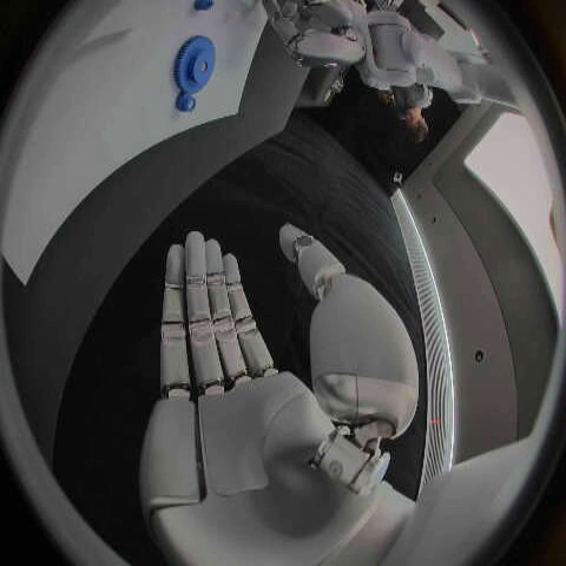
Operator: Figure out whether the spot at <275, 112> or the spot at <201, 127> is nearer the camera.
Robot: The spot at <201, 127>.
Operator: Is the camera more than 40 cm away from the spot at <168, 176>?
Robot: No.
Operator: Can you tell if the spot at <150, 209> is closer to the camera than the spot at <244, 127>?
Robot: Yes.
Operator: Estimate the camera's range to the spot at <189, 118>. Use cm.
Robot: ~16.4 cm.
